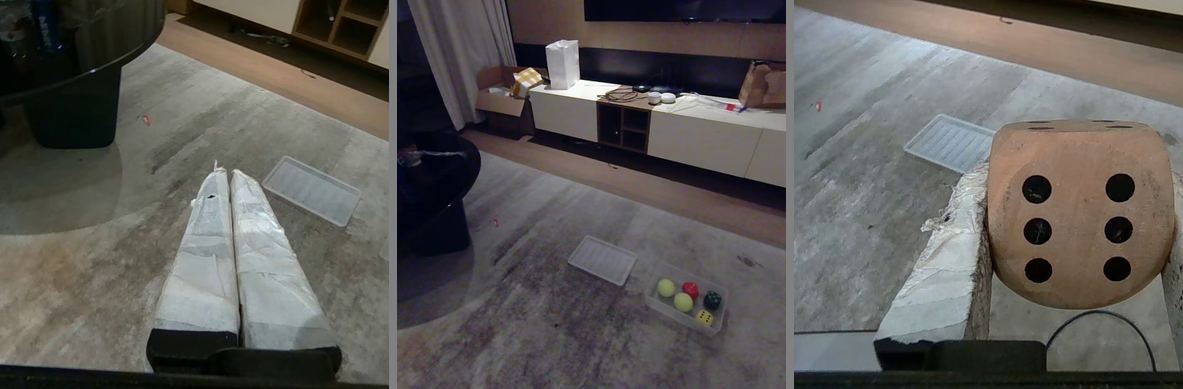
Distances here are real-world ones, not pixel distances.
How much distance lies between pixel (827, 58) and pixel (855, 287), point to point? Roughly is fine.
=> 4 ft
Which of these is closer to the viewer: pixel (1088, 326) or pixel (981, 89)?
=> pixel (1088, 326)
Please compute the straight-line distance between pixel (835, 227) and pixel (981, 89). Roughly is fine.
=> 2 ft
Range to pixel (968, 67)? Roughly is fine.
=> 5 ft
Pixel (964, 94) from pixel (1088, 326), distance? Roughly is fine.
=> 3 ft
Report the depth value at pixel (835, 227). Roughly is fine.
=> 3 ft
